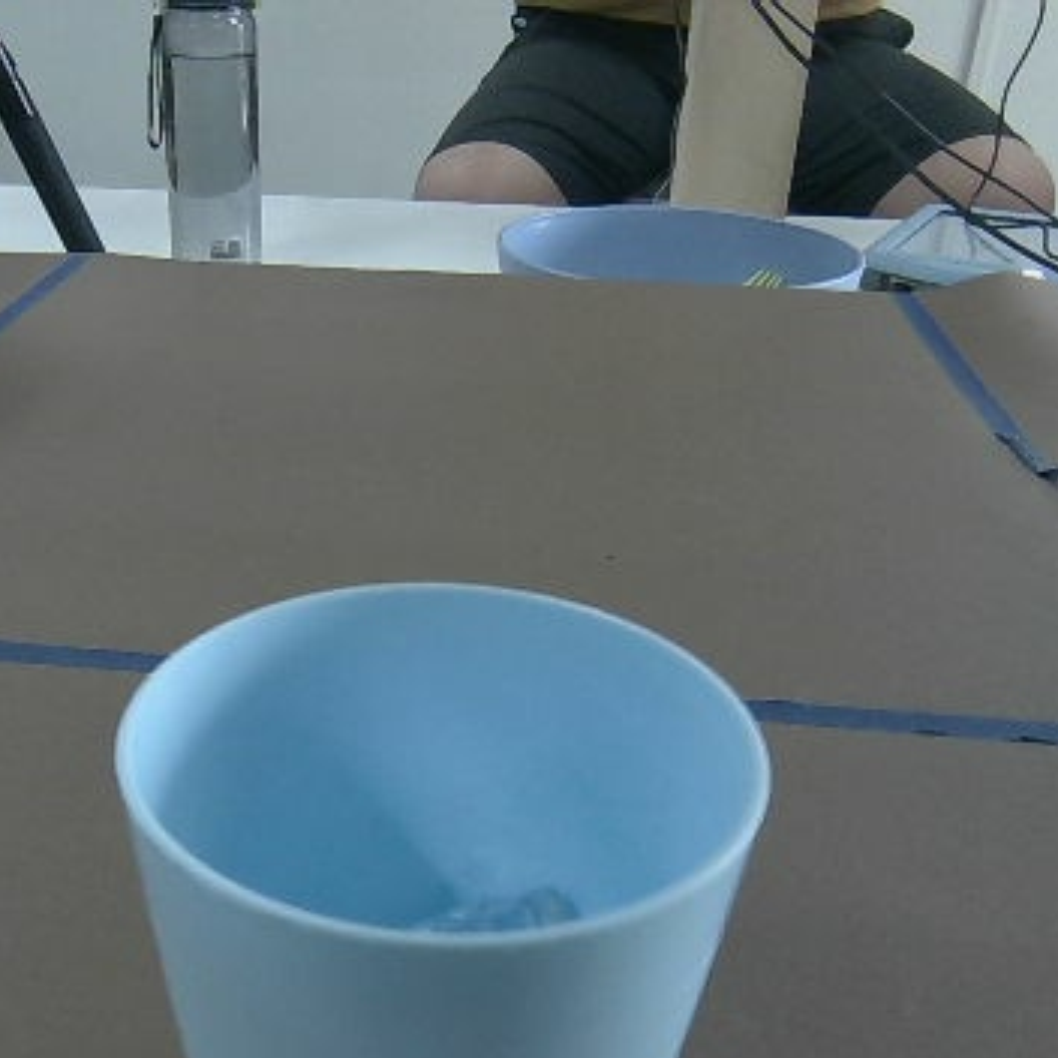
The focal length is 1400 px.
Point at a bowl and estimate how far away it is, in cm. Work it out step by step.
Position in the image: (593, 241)
Opposite edges: (500, 235), (860, 252)
Apparent size = √((860 - 500)² + (252 - 235)²) = 360 px
Real size ≈ 19.7 cm
Depth = focal length × real size / apparent size = 1400 × 19.7 / 360 = 76.6 cm
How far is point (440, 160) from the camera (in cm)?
136.4
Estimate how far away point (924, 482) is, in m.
0.46
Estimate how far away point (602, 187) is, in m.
1.40
